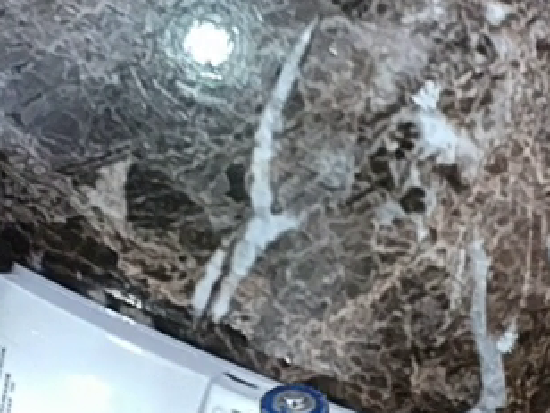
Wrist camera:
I'd like the distance from the camera to point [308, 149]. I need it in inches.
5.3 inches

Please tell me the depth of point [415, 168] as seen from the camera. I need it in inches.
5.0 inches

So which is further, point [529, 197] or point [2, 25]?
Point [2, 25]

Need depth of point [254, 136] from the camera. I need it in inches.
5.4 inches

Compare point [66, 317] with point [61, 122]: which one is closer to the camera?
Point [66, 317]

Point [529, 197] and point [2, 25]: distance? I need it in inches.
5.8 inches

Judging from the image, how far is point [415, 168] from point [308, 149]? I need it in inches.
0.9 inches

